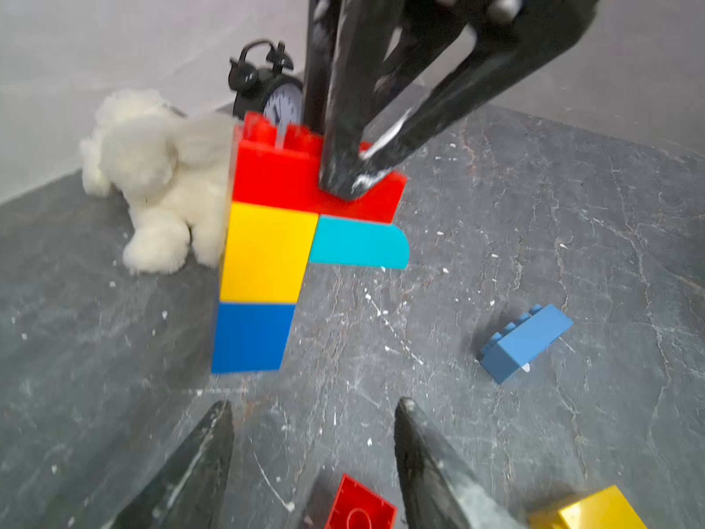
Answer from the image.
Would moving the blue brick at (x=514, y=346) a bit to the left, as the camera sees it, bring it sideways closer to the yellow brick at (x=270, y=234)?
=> yes
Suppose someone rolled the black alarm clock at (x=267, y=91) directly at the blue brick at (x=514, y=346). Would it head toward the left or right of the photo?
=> right
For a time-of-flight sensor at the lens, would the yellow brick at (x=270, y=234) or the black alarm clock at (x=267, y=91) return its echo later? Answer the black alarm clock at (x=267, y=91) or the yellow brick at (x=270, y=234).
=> the black alarm clock
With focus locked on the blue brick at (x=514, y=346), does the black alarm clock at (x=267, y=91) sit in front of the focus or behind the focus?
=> behind the focus
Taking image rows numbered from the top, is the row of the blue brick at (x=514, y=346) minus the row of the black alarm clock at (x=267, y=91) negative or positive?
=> positive
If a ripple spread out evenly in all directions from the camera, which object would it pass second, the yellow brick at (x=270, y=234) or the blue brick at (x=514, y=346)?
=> the blue brick
